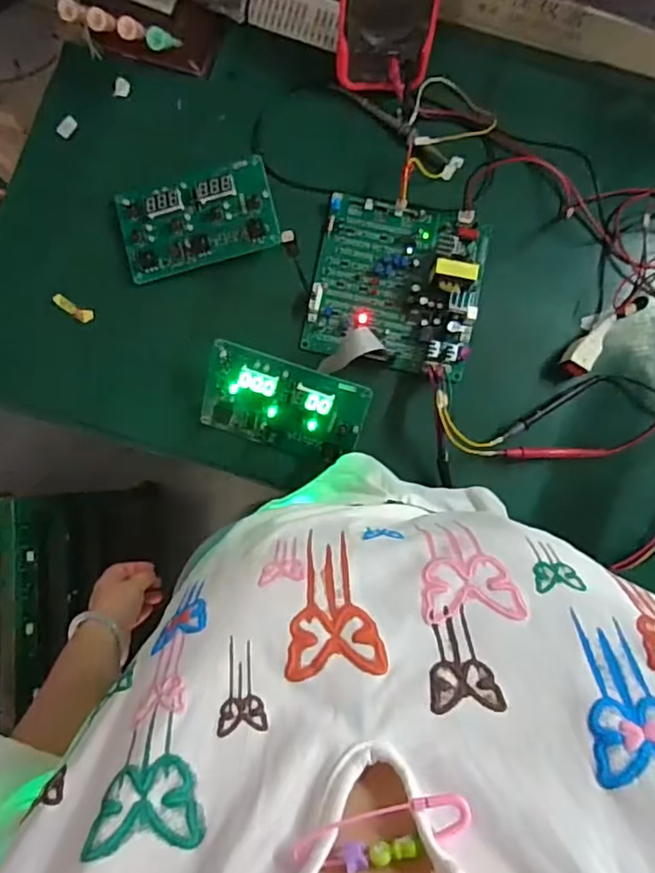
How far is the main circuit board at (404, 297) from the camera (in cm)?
64.4
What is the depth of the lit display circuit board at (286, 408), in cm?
60.7
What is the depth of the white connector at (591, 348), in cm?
63.5
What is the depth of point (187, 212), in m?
0.63
